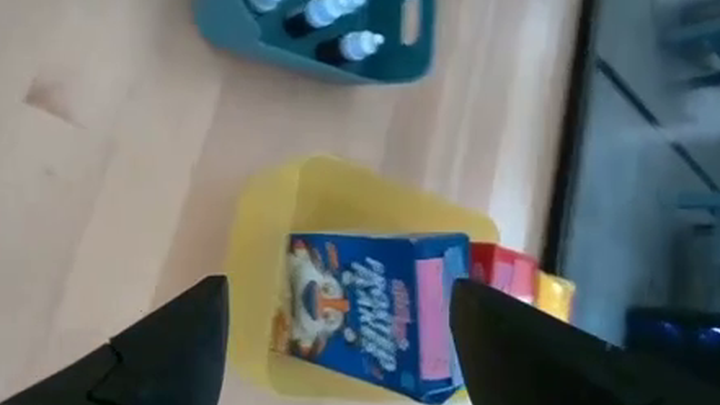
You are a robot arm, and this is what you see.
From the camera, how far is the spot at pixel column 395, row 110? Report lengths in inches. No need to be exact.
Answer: 16 in
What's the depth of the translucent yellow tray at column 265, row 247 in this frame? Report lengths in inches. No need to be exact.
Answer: 11 in
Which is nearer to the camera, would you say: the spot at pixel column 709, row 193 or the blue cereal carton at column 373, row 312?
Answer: the blue cereal carton at column 373, row 312
